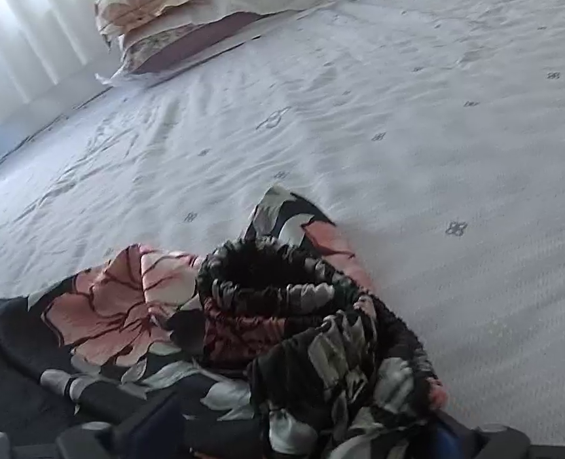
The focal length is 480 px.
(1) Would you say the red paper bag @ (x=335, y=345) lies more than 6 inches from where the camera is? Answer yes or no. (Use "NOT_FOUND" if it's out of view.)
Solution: NOT_FOUND
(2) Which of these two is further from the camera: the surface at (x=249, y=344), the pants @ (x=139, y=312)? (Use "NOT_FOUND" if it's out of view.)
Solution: The pants @ (x=139, y=312)
